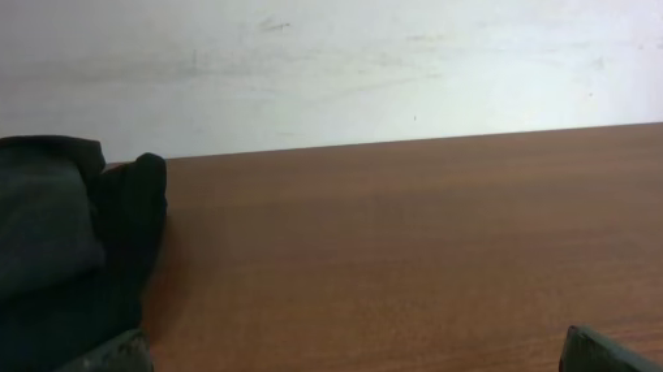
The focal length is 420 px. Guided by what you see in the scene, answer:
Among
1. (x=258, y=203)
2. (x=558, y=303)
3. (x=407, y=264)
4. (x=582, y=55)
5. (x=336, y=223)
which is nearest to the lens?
(x=558, y=303)

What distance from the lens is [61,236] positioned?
11.79 inches

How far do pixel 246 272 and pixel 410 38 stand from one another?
1.209 feet

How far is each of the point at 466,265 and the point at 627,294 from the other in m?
0.128

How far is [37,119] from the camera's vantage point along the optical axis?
0.600 m

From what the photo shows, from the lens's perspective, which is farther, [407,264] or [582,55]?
[582,55]

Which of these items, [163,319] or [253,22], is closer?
[163,319]

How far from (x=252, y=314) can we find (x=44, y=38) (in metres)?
0.458

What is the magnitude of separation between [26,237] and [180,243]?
15.9 cm

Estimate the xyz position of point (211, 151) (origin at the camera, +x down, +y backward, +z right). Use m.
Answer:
(-0.049, -0.628, -0.172)

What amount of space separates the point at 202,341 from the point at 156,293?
0.264 feet

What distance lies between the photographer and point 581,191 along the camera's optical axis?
0.462 m

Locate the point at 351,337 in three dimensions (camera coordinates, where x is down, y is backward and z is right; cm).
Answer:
(11.4, -31.2, 1.5)

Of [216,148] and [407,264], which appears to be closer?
[407,264]

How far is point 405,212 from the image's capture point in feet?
1.494

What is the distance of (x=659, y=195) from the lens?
0.440 m

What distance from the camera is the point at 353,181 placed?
0.529 m

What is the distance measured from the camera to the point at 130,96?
588 mm

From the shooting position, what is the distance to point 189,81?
0.579 meters

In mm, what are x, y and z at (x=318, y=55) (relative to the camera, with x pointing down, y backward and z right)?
(-172, -565, -16)

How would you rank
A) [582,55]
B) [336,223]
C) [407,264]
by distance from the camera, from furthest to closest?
[582,55]
[336,223]
[407,264]

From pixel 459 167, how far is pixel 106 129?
0.484 metres

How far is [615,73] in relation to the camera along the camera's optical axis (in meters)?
0.580
